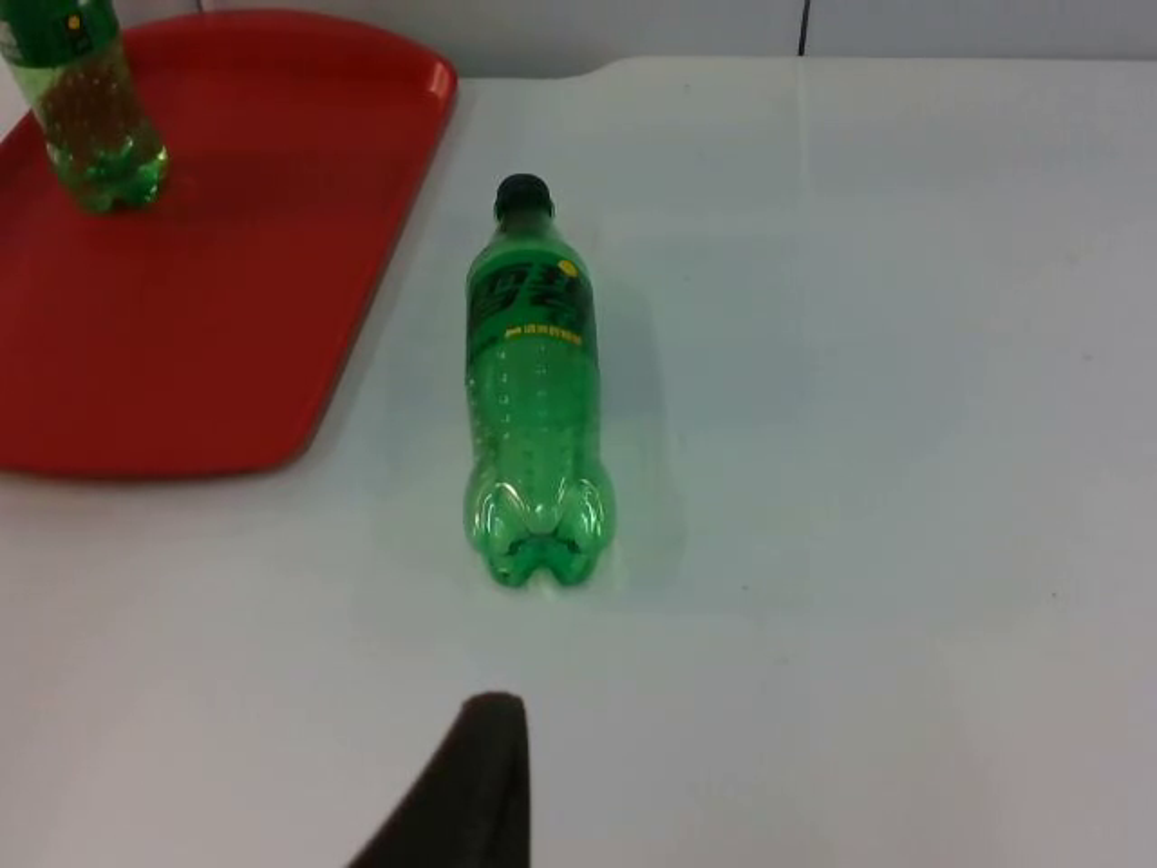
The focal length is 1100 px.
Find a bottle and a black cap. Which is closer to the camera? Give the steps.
Bottle: at (539, 501), depth: about 43.9 cm
Black cap: at (525, 190), depth: about 57.4 cm
Depths: 43.9 < 57.4
Closer to the camera: bottle
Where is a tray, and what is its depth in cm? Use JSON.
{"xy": [178, 333], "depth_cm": 56.7}
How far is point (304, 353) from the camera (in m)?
0.555
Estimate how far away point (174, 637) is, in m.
0.452
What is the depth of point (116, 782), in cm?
41.2
